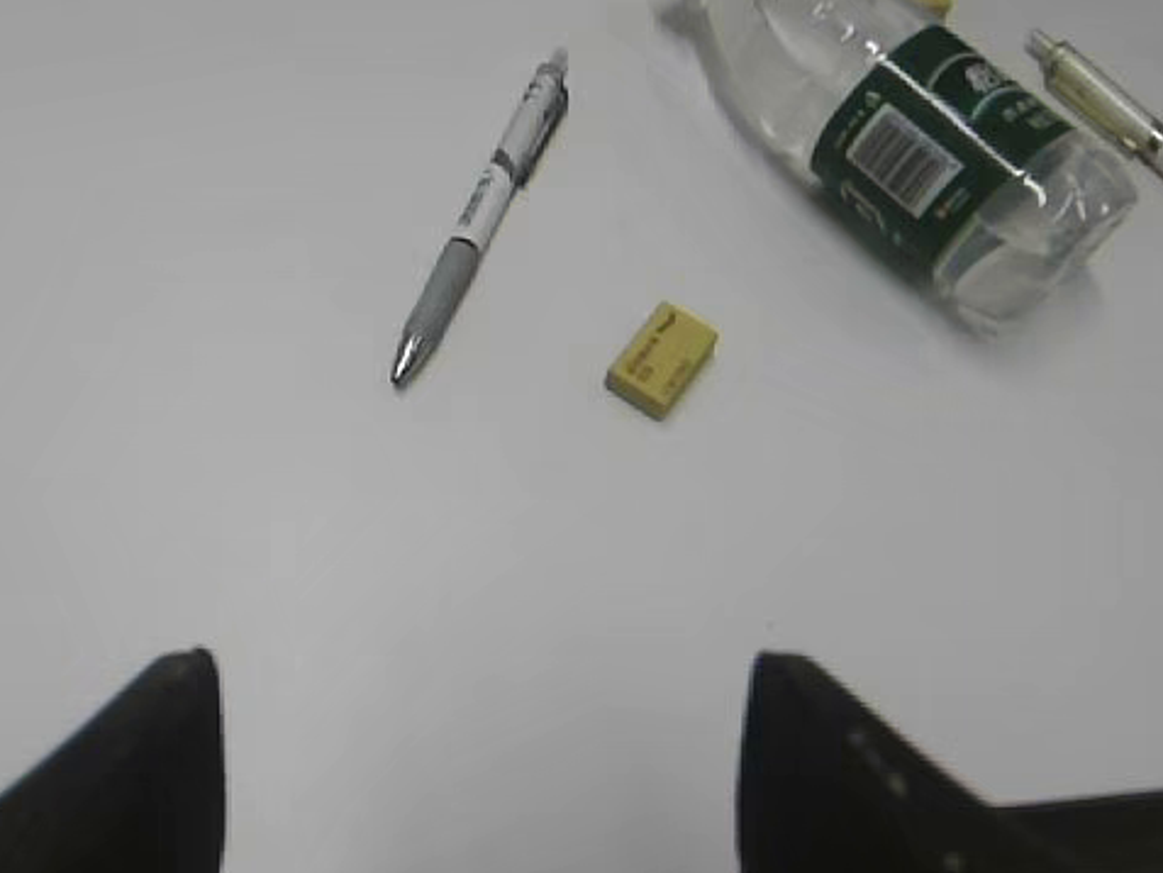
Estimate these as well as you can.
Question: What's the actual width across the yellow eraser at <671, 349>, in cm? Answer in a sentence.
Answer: A grasp on the yellow eraser at <671, 349> requires a jaw opening of about 2.1 cm.

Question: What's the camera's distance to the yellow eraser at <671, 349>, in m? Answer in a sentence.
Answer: The z-distance from the camera to the yellow eraser at <671, 349> is 0.371 m.

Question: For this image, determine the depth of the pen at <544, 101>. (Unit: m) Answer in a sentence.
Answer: The pen at <544, 101> appears at a camera distance of 0.417 m.

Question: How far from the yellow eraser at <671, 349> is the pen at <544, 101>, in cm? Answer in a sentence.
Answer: The pen at <544, 101> and the yellow eraser at <671, 349> are 10.7 cm apart.

